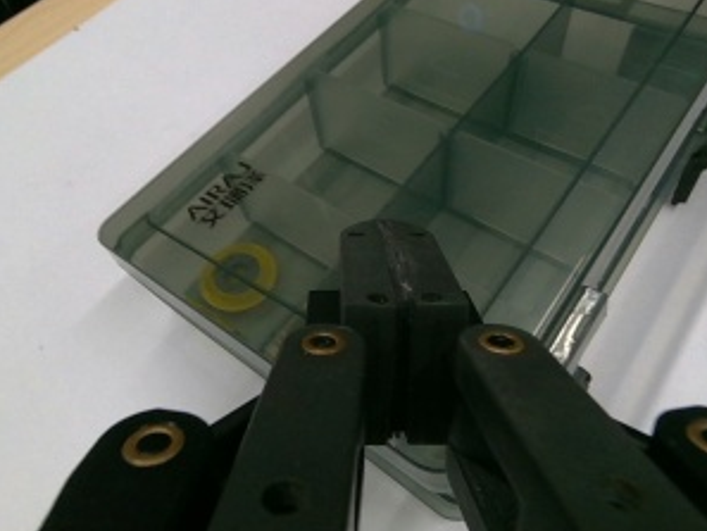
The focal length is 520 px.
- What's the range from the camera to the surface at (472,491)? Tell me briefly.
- Roughly 7 cm.
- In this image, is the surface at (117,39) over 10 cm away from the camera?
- Yes
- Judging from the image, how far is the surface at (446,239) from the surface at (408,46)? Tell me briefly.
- 9 cm or so.
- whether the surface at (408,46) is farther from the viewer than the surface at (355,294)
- Yes
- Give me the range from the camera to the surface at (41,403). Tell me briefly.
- It's roughly 18 cm from the lens.
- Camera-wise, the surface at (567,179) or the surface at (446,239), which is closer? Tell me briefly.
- The surface at (567,179) is nearer the lens.
